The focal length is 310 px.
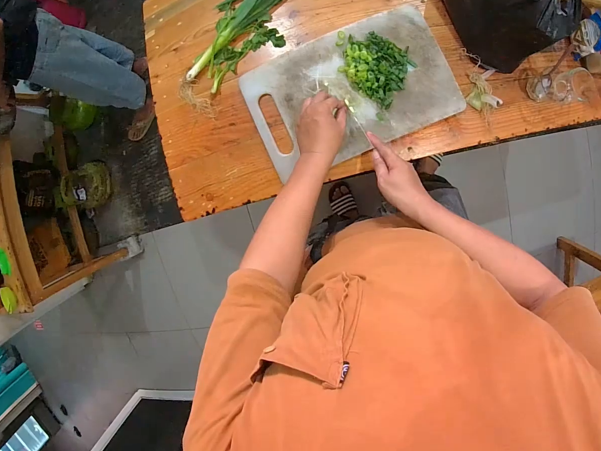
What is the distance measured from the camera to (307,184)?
0.45 m

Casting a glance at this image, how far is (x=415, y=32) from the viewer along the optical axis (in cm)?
49.0

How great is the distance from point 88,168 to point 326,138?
5.317 feet

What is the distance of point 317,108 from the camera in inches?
18.47

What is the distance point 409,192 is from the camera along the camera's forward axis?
443mm

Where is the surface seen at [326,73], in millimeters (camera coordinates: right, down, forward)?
(44, -289, 540)

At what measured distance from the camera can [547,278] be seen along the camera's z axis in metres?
0.30

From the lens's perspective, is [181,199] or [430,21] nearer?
[430,21]

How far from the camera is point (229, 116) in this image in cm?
60.3

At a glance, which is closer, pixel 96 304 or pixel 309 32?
pixel 309 32

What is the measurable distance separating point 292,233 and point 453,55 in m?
0.48

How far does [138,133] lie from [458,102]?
58.62 inches

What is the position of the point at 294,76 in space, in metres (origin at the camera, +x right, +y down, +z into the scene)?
(-0.018, -0.289, 0.551)

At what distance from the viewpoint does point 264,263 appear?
0.40 m

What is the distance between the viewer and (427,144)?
1.794 feet

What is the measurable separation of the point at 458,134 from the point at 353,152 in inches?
8.56

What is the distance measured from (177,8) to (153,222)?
1312 mm

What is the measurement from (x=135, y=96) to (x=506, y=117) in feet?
4.65

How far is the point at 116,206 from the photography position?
1608mm

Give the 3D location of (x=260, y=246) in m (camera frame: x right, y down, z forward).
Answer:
(-0.053, 0.027, 0.407)
